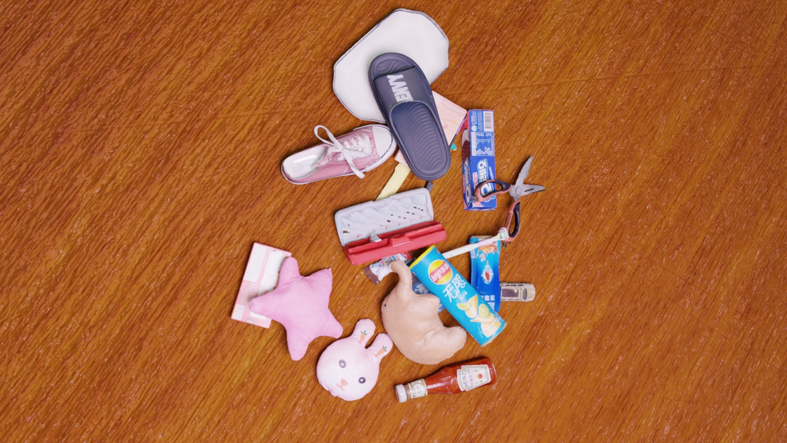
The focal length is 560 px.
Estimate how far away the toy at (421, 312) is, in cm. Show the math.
Edges: (391, 264), (461, 348)
Real size ≈ 21.5 cm
Size in pixels = √((461 - 391)² + (348 - 264)²) = 109 px
Distance from the camera = focal length × real size / size in pixels = 560 × 21.5 / 109 = 110.5 cm
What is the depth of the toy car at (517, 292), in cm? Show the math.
Edges: (500, 292), (535, 292)
Real size ≈ 7.4 cm
Size in pixels = 535 - 500 = 35 px
Distance from the camera = focal length × real size / size in pixels = 560 × 7.4 / 35 = 118.4 cm
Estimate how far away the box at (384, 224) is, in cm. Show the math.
Edges: (339, 239), (433, 212)
Real size ≈ 19.2 cm
Size in pixels = √((433 - 339)² + (239 - 212)²) = 98 px
Distance from the camera = focal length × real size / size in pixels = 560 × 19.2 / 98 = 109.7 cm
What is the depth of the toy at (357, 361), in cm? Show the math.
Edges: (386, 334), (331, 394)
Real size ≈ 16.0 cm
Size in pixels = √((386 - 331)² + (394 - 334)²) = 81 px
Distance from the camera = focal length × real size / size in pixels = 560 × 16.0 / 81 = 110.6 cm
